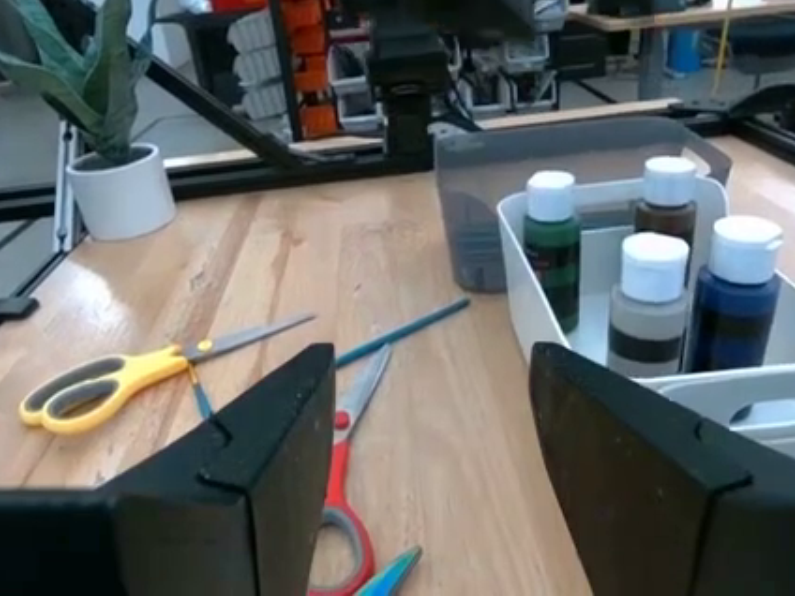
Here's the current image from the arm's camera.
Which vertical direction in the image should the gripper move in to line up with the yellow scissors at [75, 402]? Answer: down
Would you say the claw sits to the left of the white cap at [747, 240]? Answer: Yes
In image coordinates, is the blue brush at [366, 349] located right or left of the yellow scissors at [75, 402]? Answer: right
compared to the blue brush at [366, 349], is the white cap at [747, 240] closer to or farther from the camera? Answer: closer
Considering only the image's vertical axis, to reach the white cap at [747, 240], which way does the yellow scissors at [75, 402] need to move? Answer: up
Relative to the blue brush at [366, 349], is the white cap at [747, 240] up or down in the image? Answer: up
